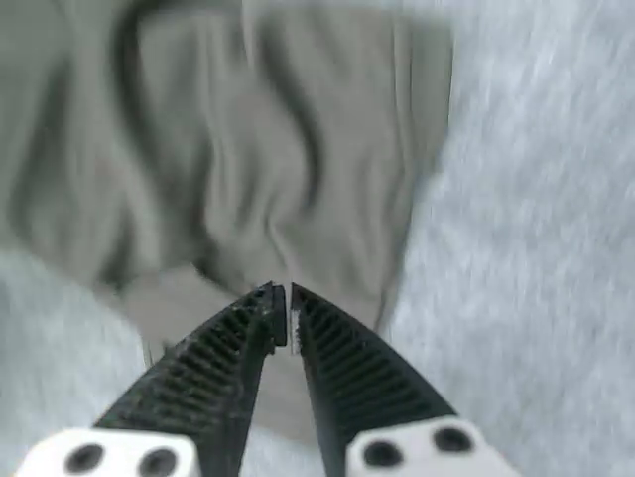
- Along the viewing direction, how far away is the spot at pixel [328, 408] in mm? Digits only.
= 89
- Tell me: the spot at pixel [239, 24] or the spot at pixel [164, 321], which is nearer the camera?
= spot at pixel [239, 24]
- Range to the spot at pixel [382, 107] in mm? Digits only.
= 205
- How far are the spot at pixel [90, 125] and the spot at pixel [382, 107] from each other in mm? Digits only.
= 132
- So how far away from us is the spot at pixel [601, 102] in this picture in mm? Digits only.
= 203
